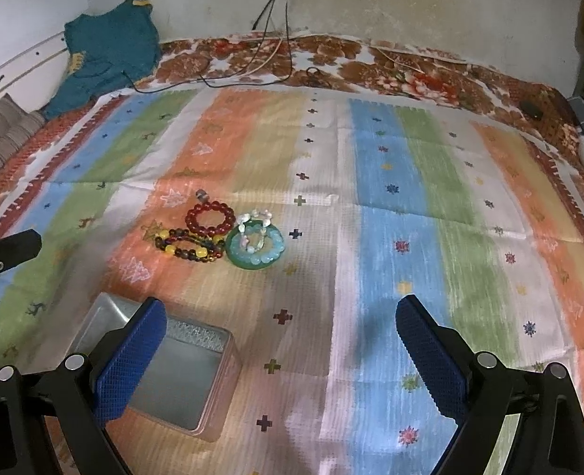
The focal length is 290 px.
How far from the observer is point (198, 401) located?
23.3 cm

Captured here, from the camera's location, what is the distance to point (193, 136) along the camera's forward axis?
516 mm

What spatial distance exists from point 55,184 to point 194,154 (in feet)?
1.00

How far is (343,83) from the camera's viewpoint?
2.290 feet

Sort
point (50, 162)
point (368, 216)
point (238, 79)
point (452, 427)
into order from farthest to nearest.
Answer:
point (238, 79)
point (50, 162)
point (368, 216)
point (452, 427)

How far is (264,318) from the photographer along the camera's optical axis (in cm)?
29.8

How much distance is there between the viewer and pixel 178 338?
0.867 ft

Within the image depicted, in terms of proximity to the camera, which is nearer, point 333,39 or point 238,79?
point 238,79

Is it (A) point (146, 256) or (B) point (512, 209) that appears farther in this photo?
(B) point (512, 209)

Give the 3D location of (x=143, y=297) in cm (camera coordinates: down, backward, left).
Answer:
(7.2, -30.7, 17.4)

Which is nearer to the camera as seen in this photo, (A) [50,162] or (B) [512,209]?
(B) [512,209]

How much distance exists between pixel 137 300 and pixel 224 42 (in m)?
0.94

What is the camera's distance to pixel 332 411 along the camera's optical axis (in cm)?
22.5

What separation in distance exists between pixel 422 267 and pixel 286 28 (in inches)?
36.84

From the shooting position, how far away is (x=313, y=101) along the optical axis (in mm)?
618

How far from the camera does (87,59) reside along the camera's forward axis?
68.7 centimetres

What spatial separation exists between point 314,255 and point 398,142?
324 mm

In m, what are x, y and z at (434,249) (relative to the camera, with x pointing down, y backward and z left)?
(0.017, -0.359, -0.192)

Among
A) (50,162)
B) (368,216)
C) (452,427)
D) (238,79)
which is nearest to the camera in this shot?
(452,427)

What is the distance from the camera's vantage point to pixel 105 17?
0.73 m

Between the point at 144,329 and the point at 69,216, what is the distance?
0.43 meters

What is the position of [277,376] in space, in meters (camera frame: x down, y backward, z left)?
(0.130, -0.250, 0.013)

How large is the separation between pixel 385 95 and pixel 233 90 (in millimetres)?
396
